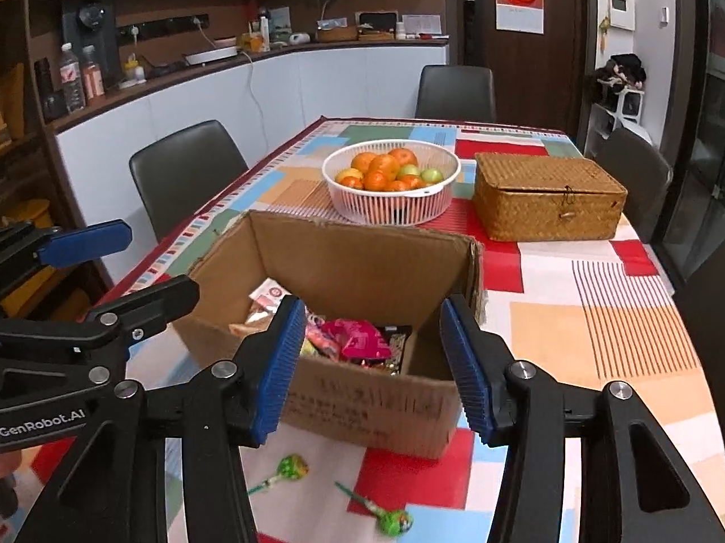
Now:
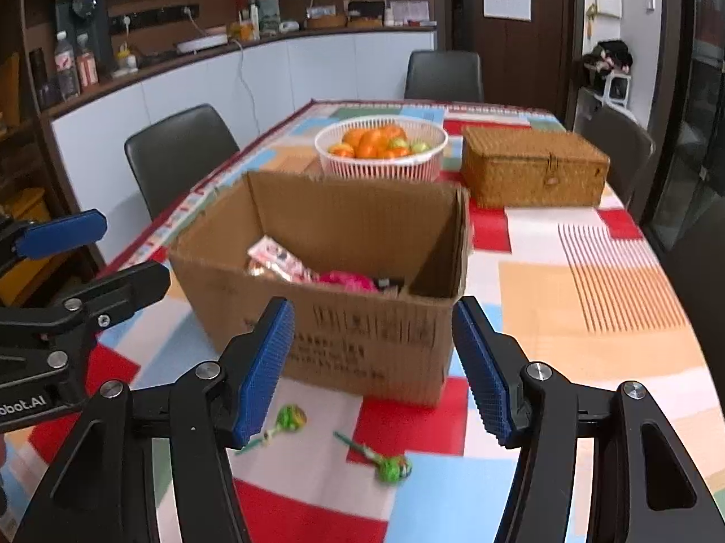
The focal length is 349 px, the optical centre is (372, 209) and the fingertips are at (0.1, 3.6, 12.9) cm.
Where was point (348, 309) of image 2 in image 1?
[351, 383]
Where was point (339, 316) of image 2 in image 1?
[341, 387]
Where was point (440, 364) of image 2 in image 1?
[446, 428]
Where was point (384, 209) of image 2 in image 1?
[393, 257]
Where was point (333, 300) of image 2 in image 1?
[335, 374]
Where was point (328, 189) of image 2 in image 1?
[333, 232]
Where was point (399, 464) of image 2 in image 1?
[399, 519]
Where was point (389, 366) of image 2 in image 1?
[393, 428]
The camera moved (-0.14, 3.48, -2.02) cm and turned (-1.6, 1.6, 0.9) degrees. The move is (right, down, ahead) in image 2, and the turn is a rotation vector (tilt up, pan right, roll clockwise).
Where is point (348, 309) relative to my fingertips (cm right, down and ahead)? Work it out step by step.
Same point in image 1: (351, 383)
Lens distortion: too large to triangulate
Depth ≈ 21.1 cm
Right of the camera ≈ -1.5 cm
Down from the camera ≈ 6.2 cm
From the fingertips = (right, down, depth) − fingertips = (-1.5, 6.2, 21.1) − (0.1, 3.6, 12.9) = (-1.6, 2.6, 8.2) cm
Is that point where the fingertips would close? no
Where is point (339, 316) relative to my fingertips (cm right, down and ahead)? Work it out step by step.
Same point in image 1: (341, 387)
Lens distortion: too large to triangulate
Depth ≈ 21.7 cm
Right of the camera ≈ -2.2 cm
Down from the camera ≈ 6.9 cm
From the fingertips = (right, down, depth) − fingertips = (-2.2, 6.9, 21.7) − (0.1, 3.6, 12.9) = (-2.3, 3.3, 8.8) cm
Is that point where the fingertips would close? no
